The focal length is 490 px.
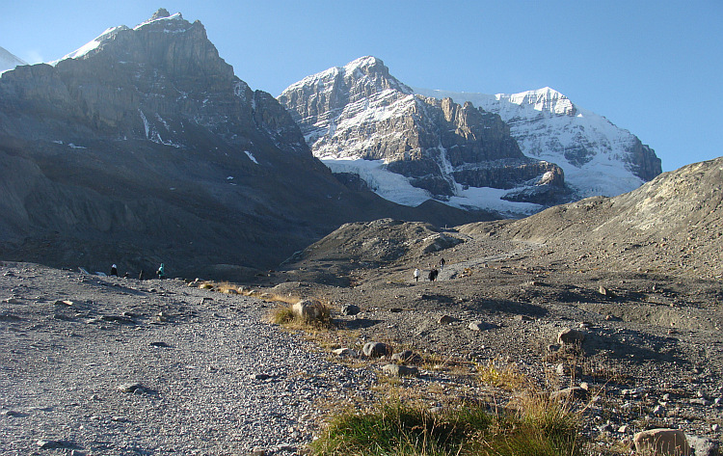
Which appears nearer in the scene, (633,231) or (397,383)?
(397,383)

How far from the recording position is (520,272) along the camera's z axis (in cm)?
2892

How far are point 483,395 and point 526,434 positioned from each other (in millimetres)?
2012

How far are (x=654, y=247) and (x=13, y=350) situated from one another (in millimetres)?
31061

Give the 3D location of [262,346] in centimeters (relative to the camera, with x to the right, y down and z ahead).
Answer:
(-183, 220, 909)

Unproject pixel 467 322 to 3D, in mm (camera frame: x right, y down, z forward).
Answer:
(2259, 2021, 10500)

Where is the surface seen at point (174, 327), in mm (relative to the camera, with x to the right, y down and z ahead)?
(-4260, 2256, 11148)

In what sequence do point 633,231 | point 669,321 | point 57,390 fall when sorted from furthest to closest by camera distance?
point 633,231 > point 669,321 > point 57,390

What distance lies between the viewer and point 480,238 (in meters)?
52.1

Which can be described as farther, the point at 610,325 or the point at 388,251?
the point at 388,251

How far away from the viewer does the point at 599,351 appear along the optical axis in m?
8.13

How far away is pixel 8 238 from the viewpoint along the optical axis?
166 ft

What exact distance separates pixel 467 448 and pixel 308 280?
3178 centimetres

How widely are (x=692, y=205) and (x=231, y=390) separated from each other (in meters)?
33.5

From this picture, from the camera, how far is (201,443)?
14.9 feet

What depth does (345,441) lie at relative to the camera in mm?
4238

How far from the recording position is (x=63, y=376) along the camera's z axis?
6.34m

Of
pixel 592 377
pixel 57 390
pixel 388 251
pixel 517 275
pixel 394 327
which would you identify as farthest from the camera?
pixel 388 251

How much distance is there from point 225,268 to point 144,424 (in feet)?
128

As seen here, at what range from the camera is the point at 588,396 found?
615cm

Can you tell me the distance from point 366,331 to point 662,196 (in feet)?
110

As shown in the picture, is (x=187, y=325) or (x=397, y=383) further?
(x=187, y=325)

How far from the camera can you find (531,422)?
4.29 metres
